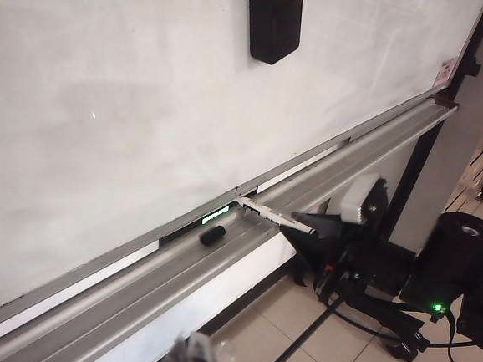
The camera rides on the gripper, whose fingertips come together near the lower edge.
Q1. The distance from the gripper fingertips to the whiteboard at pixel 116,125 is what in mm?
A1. 258 mm

